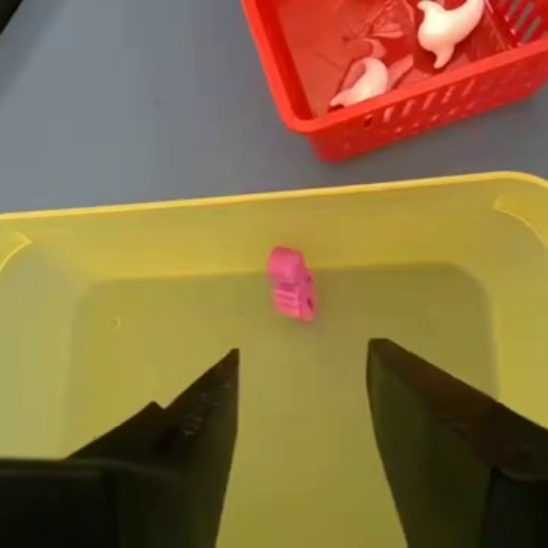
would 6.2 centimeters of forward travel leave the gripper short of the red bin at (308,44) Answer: yes
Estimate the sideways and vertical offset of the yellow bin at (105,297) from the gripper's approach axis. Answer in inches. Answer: left 2.8 inches, then down 1.0 inches
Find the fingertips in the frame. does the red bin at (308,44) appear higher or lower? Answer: higher
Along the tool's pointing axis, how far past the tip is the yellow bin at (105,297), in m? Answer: approximately 0.102 meters
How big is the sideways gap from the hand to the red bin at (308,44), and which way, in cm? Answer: right 1.7 centimeters
